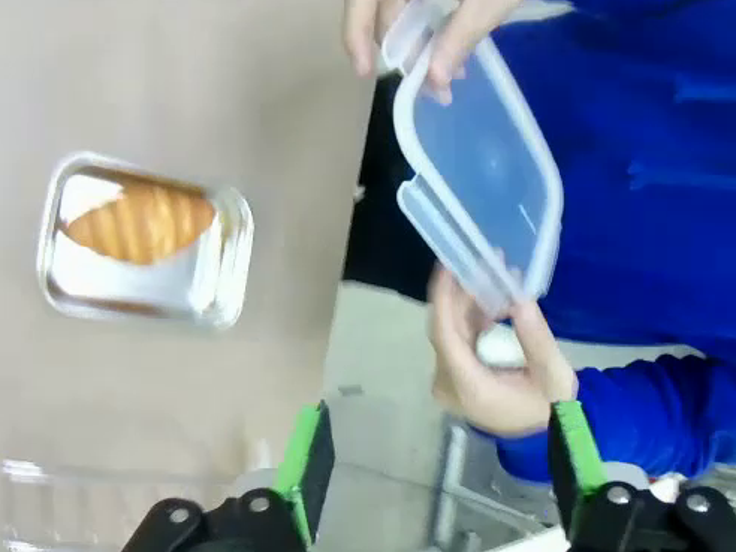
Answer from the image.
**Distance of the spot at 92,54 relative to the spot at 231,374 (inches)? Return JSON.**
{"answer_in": 13.7}

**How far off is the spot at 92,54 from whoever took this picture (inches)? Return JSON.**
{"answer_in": 17.0}

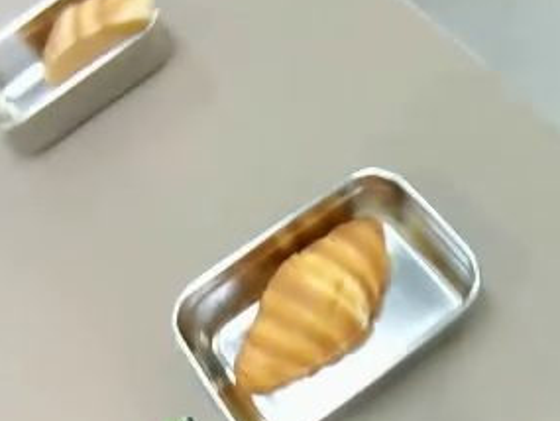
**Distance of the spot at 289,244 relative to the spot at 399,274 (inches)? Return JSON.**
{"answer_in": 3.2}

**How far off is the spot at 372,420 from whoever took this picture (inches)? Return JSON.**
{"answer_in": 17.9}

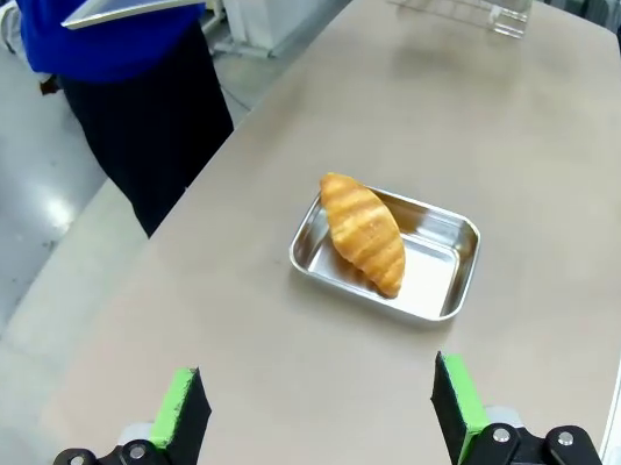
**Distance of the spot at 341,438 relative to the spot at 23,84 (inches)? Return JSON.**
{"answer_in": 128.1}

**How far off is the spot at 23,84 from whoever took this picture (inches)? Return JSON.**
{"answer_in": 97.0}

